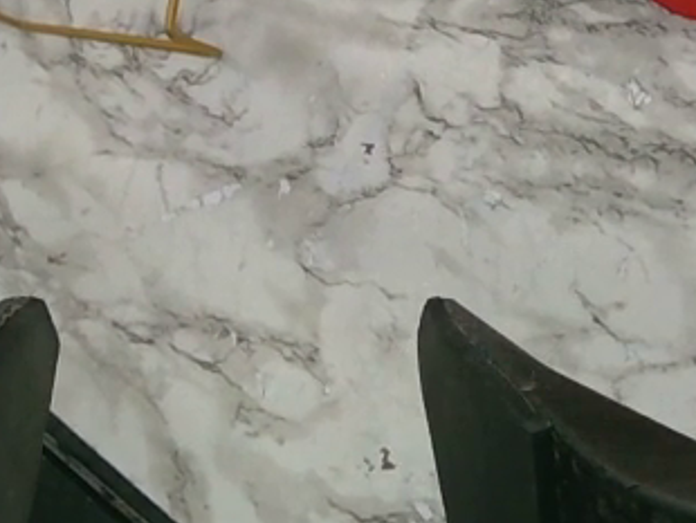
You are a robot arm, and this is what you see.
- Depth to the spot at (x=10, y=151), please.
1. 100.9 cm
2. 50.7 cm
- 2
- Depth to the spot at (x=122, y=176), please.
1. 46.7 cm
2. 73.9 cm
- 1
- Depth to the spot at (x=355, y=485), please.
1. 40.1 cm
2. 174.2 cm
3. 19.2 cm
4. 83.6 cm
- 1
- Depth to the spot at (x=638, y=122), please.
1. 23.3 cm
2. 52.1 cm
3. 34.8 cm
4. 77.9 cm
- 3
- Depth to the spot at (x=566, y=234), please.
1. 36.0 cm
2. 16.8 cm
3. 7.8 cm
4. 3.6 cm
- 1
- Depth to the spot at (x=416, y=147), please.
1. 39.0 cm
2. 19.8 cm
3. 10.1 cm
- 1
